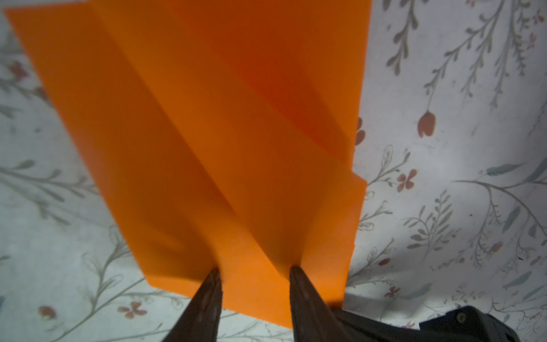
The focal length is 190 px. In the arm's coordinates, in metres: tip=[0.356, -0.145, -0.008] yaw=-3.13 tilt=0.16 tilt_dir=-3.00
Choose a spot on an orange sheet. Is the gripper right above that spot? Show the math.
Orange sheet: at (230, 211)
Where the gripper would land: (254, 271)
Gap right in the picture ≈ -0.010 m
Gap up in the picture ≈ 0.037 m
Picture right, in the arm's axes = (cos(yaw), sin(yaw)) = (cos(-3.13), sin(-3.13)) = (-1.000, -0.012)
Picture up, in the arm's axes = (-sin(yaw), cos(yaw)) = (0.012, -1.000)
Move = gap right × picture right + gap up × picture up = -0.010 × (-1.000, -0.012) + 0.037 × (0.012, -1.000) = (0.010, -0.037) m
New position = tip + move = (0.356, -0.145) + (0.010, -0.037) = (0.366, -0.182) m
Distance to move = √(0.010² + (-0.037)²) = 0.038 m
Lined up (within 0.02 m)? 0.038 ≥ 0.02, so no
